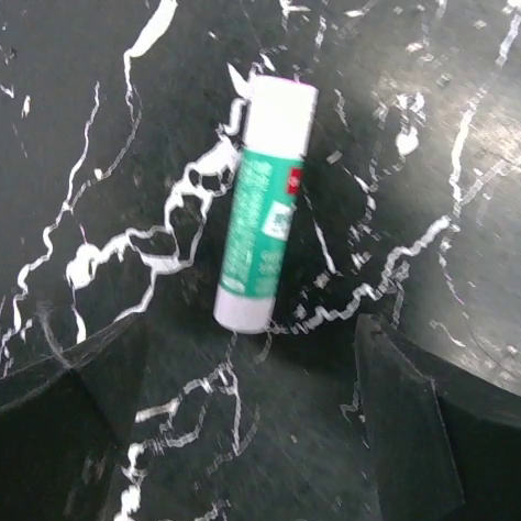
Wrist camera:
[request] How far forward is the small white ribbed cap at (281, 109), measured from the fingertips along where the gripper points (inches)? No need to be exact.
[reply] 2 in
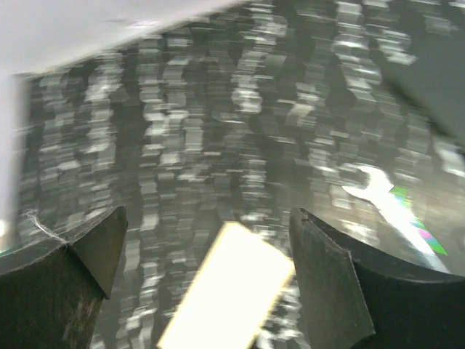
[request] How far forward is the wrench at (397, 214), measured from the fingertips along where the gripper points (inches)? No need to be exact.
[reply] 5 in
